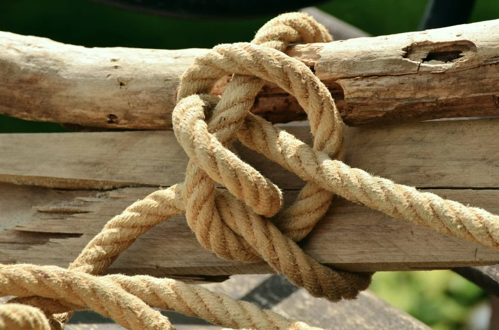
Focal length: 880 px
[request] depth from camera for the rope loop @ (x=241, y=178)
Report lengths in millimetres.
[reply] Approximately 735 mm.
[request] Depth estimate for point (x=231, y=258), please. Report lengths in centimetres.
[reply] Approximately 76.8 cm.
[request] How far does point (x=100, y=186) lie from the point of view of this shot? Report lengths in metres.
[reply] Approximately 0.827 m.
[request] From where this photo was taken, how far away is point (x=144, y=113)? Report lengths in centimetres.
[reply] Approximately 81.3 cm.
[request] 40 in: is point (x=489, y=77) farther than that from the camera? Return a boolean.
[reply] False
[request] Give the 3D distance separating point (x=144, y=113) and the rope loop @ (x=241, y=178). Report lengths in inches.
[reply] Approximately 5.3 in.
